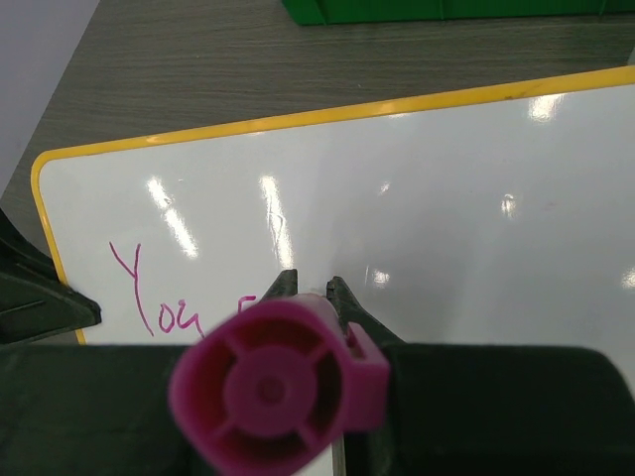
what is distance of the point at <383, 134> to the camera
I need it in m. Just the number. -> 0.155
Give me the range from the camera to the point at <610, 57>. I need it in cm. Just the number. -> 29.3
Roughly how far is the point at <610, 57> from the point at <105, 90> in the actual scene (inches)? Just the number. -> 23.3
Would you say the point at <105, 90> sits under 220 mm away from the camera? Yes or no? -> No.
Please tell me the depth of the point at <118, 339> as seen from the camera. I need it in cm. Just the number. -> 25.8
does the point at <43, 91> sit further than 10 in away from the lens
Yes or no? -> Yes.
